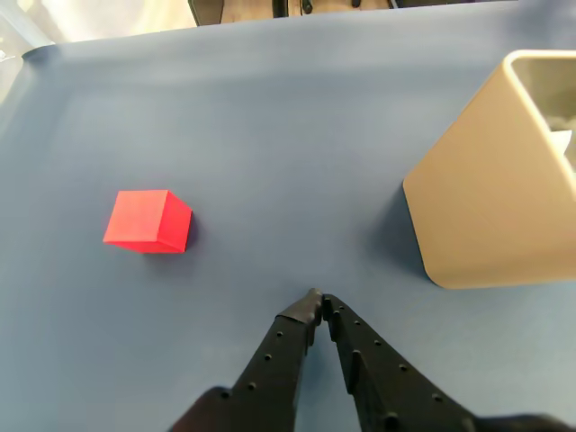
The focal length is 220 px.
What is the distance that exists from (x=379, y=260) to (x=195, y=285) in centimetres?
14.0

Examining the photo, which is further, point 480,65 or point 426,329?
point 480,65

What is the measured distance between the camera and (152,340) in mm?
161

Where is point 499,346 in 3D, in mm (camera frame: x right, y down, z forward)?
(141, 84, 140)

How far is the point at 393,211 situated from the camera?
6.88 inches

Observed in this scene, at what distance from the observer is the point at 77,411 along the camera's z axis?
0.495 feet

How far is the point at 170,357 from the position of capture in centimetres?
15.6

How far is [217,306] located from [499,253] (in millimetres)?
168

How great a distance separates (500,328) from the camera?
0.470ft

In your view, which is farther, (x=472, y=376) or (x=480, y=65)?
(x=480, y=65)

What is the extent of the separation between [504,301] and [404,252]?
69mm

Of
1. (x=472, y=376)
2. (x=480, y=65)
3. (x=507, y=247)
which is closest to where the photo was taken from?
(x=507, y=247)

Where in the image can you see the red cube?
(148, 222)

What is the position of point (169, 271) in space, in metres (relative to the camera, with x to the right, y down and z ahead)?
(-0.089, 0.044, 0.176)

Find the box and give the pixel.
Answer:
(490, 211)

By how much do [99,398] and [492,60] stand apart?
43.5 centimetres

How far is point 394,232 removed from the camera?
17.0 cm

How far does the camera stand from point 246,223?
0.599ft

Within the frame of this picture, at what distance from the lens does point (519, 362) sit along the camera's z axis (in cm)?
13.7
